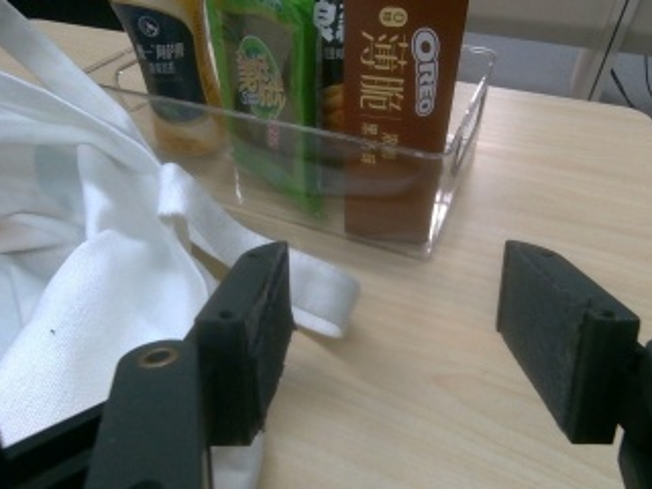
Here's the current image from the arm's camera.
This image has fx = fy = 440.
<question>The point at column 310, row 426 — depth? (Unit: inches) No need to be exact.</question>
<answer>Looks like 8 inches.</answer>
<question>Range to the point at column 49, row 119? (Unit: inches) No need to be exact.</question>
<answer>Somewhere near 9 inches.</answer>
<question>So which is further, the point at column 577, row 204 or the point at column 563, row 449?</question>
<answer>Looks like the point at column 577, row 204.</answer>
